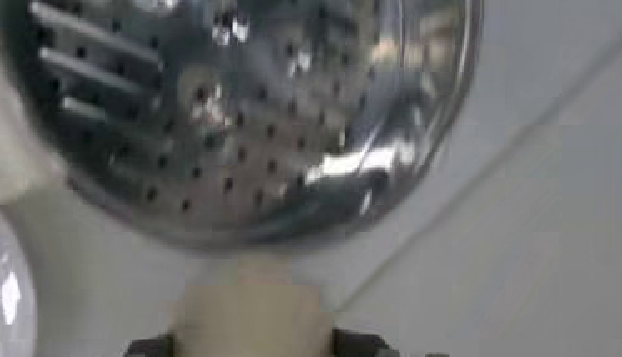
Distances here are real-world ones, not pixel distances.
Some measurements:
**How much distance lies between the point at <569, 79> and the point at <229, 60>, point to point? Answer in a sentence.**
Going straight from the point at <569, 79> to the point at <229, 60> covers 0.500 meters.

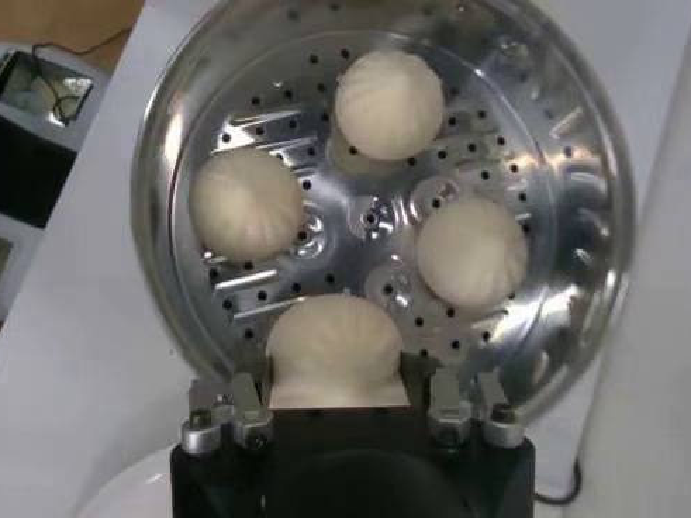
**How much distance lies between the point at <149, 254> and the point at <183, 460>, point to point? Answer in a sentence.**
Going straight from the point at <149, 254> to the point at <183, 460> covers 0.138 meters.

